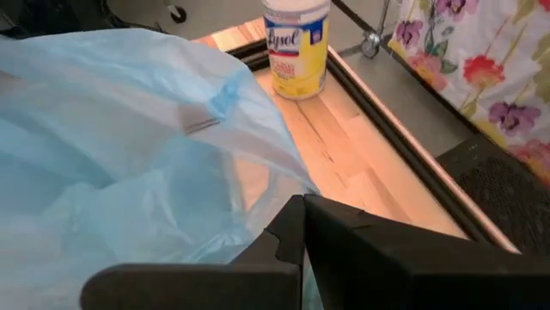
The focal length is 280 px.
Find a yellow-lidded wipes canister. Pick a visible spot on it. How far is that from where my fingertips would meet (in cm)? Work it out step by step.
Where the fingertips would meet: pixel (302, 204), depth ~ 10.9 cm
Yellow-lidded wipes canister: pixel (296, 17), depth ~ 40.1 cm
Forward = object depth - fingertip depth = 40.1 - 10.9 = 29.2 cm
Right of the fingertips ~ 2.0 cm
Down from the fingertips ~ -22.0 cm
Distance = sqrt(forward**2 + right**2 + down**2) = sqrt(29.2**2 + 2.0**2 + (-22.0)**2) = 36.6 cm
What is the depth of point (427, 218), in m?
0.40
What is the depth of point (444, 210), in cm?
39.9
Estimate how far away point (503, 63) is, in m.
1.01
